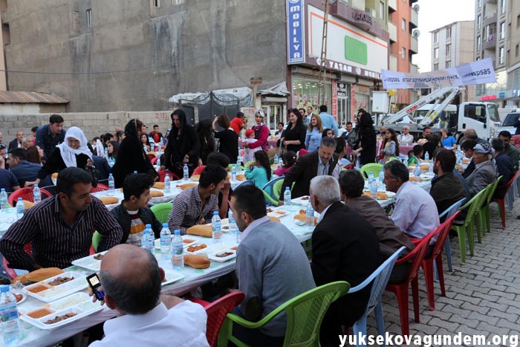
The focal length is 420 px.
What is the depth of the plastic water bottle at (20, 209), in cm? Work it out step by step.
Edges: (19, 197), (19, 219)
True span ≈ 23.8 cm
Span in the image = 219 - 197 = 22 px
Distance = focal length * true span / span in the image = 420 * 23.8 / 22 = 454.4 cm
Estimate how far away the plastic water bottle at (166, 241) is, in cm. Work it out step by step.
Edges: (165, 222), (165, 259)
True span ≈ 30.5 cm
Span in the image = 259 - 222 = 37 px
Distance = focal length * true span / span in the image = 420 * 30.5 / 37 = 346.2 cm
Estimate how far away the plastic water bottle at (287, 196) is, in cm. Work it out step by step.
Edges: (287, 186), (287, 204)
True span ≈ 24.0 cm
Span in the image = 204 - 186 = 18 px
Distance = focal length * true span / span in the image = 420 * 24.0 / 18 = 560.0 cm
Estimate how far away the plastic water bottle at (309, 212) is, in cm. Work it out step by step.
Edges: (309, 198), (310, 226)
True span ≈ 28.4 cm
Span in the image = sqrt((310 - 309)^2 + (226 - 198)^2) = 28 px
Distance = focal length * true span / span in the image = 420 * 28.4 / 28 = 426.0 cm
